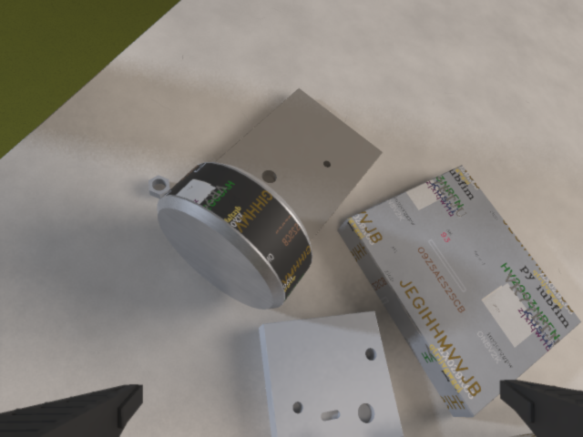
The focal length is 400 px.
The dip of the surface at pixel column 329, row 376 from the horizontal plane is 0 deg.
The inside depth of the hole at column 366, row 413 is 0.6 centimeters.
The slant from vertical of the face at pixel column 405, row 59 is 90 deg.
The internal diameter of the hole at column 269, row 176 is 1.1 centimeters.
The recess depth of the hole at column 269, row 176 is 0.8 centimeters.
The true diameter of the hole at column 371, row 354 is 0.7 centimeters.
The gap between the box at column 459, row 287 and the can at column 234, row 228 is 5.2 centimeters.
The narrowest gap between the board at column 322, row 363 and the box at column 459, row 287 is 1.5 centimeters.
